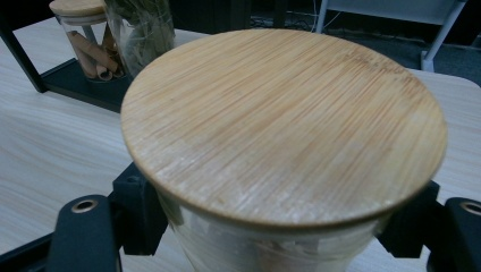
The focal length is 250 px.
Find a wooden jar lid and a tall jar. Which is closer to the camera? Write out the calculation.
Wooden jar lid: pixel (285, 127), depth ≈ 6.4 cm
Tall jar: pixel (138, 18), depth ≈ 24.0 cm
Depths: 6.4 < 24.0
Closer: wooden jar lid
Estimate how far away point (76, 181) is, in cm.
22.6
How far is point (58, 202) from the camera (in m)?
0.211
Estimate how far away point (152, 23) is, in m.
0.247
